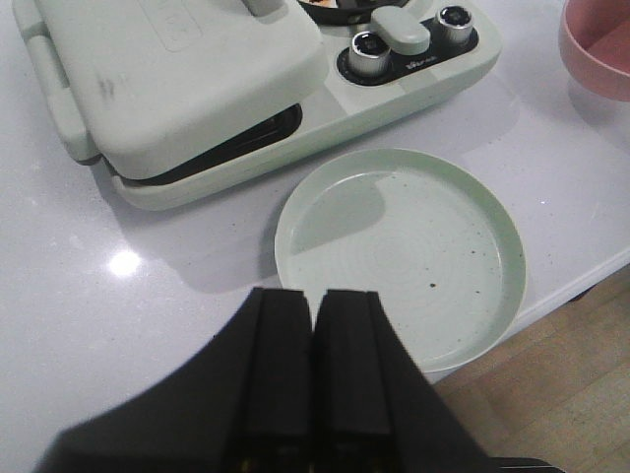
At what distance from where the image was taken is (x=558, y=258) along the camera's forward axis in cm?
37.9

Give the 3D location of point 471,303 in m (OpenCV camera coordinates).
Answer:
(0.113, 0.064, 0.352)

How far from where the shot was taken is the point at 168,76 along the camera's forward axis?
1.025 feet

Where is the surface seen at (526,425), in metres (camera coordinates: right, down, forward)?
(0.459, 0.460, 1.064)

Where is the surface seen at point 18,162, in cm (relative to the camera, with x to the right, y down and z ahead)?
(-25.0, -4.4, 40.9)

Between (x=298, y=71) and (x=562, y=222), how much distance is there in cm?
24.9

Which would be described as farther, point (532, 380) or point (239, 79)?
point (532, 380)

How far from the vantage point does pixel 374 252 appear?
37.1cm

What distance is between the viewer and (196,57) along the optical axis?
317 millimetres

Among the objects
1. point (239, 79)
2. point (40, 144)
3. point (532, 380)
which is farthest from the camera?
point (532, 380)

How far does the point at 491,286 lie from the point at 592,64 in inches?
8.34

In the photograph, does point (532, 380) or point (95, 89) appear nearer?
point (95, 89)

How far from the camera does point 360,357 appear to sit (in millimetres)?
88

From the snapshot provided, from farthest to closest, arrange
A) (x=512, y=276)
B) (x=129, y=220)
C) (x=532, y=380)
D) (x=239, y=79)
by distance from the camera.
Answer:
(x=532, y=380)
(x=129, y=220)
(x=512, y=276)
(x=239, y=79)

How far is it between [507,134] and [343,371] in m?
0.412

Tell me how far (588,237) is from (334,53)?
25.5cm

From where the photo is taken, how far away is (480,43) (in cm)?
41.8

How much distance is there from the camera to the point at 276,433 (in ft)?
0.234

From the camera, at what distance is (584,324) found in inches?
46.94

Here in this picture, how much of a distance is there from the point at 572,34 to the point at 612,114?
8.5 cm

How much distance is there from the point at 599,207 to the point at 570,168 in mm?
42

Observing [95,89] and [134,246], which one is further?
[134,246]

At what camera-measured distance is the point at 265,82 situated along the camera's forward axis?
0.309 meters
